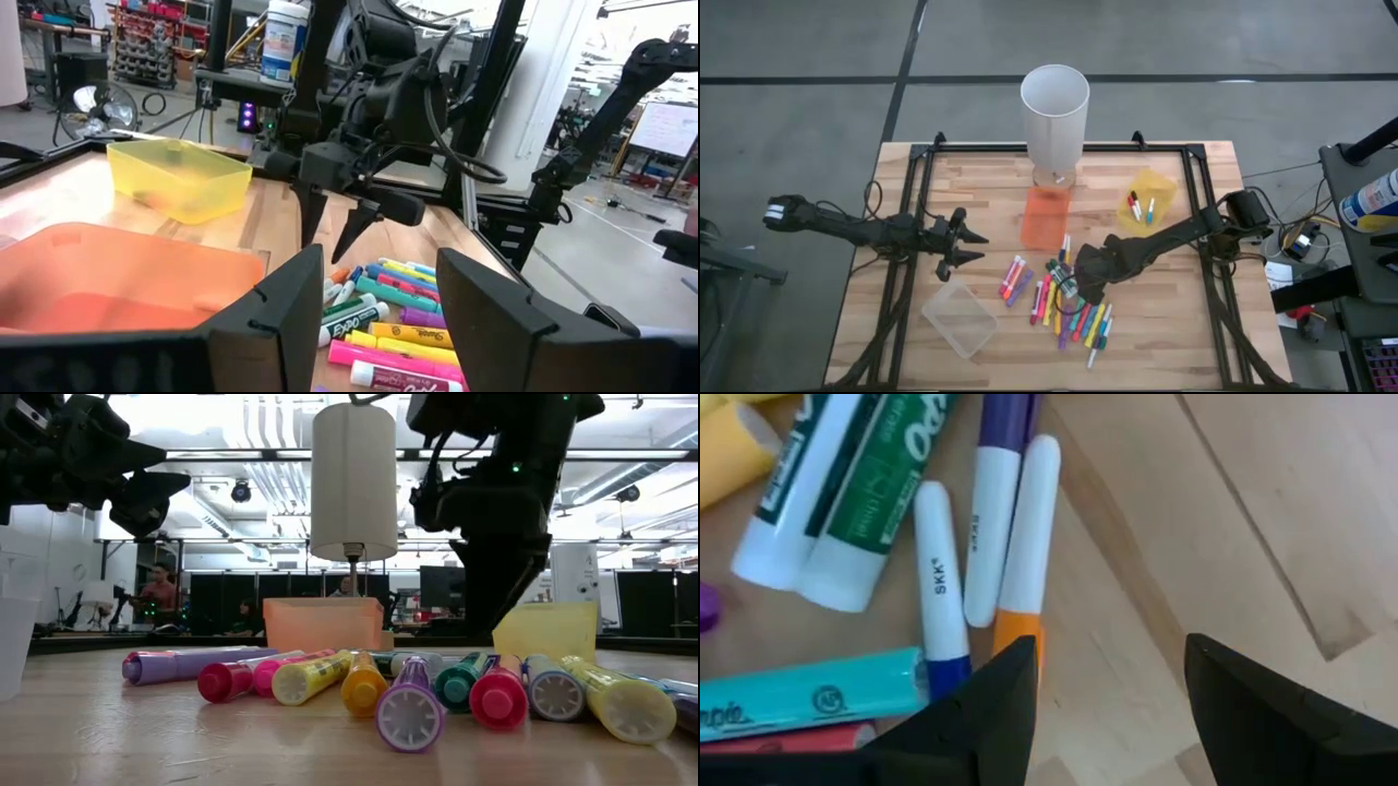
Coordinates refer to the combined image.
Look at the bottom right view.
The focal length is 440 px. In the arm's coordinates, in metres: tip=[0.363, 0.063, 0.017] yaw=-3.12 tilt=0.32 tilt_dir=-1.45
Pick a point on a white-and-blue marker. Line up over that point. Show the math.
White-and-blue marker: pixel (937, 584)
Spot straight below the gripper: (1116, 641)
Error right in the image ≈ -0.052 m
Error up in the image ≈ 0.018 m
Image right, in the arm's axes = (cos(yaw), sin(yaw)) = (cos(-3.12), sin(-3.12)) = (-1.000, -0.022)
Image up, in the arm's axes = (-sin(yaw), cos(yaw)) = (0.022, -1.000)
Move = error right × image right + error up × image up = -0.052 × (-1.000, -0.022) + 0.018 × (0.022, -1.000) = (0.052, -0.017) m
Goal = tip + move = (0.363, 0.063) + (0.052, -0.017) = (0.415, 0.046) m
Length of the move = √(0.052² + (-0.017)²) = 0.055 m
Lined up before the move (within 0.02 m)? 0.055 ≥ 0.02, so no
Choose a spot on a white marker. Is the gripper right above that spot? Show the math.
White marker: pixel (1028, 532)
Spot straight below the gripper: (1116, 641)
Error right in the image ≈ -0.026 m
Error up in the image ≈ 0.033 m
Image right, in the arm's axes = (cos(yaw), sin(yaw)) = (cos(-3.12), sin(-3.12)) = (-1.000, -0.022)
Image up, in the arm's axes = (-sin(yaw), cos(yaw)) = (0.022, -1.000)
Move = error right × image right + error up × image up = -0.026 × (-1.000, -0.022) + 0.033 × (0.022, -1.000) = (0.027, -0.032) m
Goal = tip + move = (0.363, 0.063) + (0.027, -0.032) = (0.390, 0.031) m
Length of the move = √(0.027² + (-0.032)²) = 0.042 m
Lined up (within 0.02 m)? 0.042 ≥ 0.02, so no
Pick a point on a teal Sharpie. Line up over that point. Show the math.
Teal Sharpie: pixel (783, 701)
Spot straight below the gripper: (1116, 641)
Error right in the image ≈ -0.089 m
Error up in the image ≈ -0.014 m
Image right, in the arm's axes = (cos(yaw), sin(yaw)) = (cos(-3.12), sin(-3.12)) = (-1.000, -0.022)
Image up, in the arm's axes = (-sin(yaw), cos(yaw)) = (0.022, -1.000)
Move = error right × image right + error up × image up = -0.089 × (-1.000, -0.022) + (-0.014) × (0.022, -1.000) = (0.089, 0.016) m
Goal = tip + move = (0.363, 0.063) + (0.089, 0.016) = (0.452, 0.079) m
Length of the move = √(0.089² + 0.016²) = 0.090 m
Lined up before the move (within 0.02 m)? 0.090 ≥ 0.02, so no
